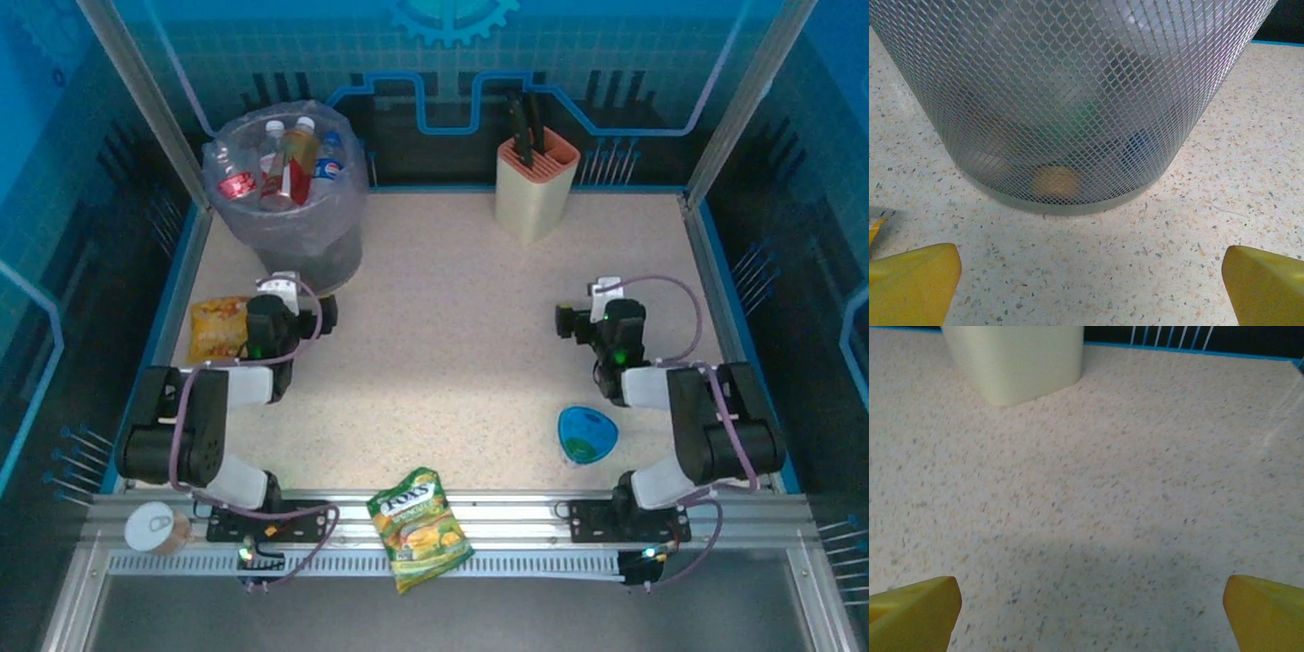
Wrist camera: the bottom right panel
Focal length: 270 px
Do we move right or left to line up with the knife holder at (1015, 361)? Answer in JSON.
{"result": "left"}

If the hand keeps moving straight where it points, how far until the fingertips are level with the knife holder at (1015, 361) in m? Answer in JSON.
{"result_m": 0.20}

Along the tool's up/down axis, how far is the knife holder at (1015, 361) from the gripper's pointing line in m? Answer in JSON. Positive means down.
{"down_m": -0.07}

